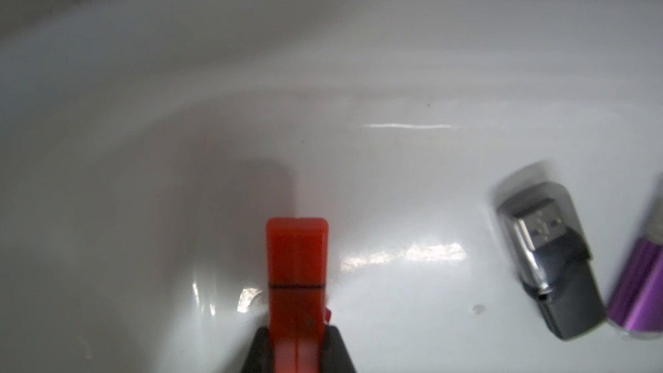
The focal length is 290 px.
How far from the tips of my gripper is the white storage box at (349, 50)?
(A) 25.4cm
(B) 8.6cm
(C) 14.7cm

B

For a straight-on approach to the red usb flash drive at (298, 260), what lateral and vertical repositioning does the gripper need first?
(A) left 0.2cm and down 3.3cm
(B) left 0.2cm and up 3.3cm

B

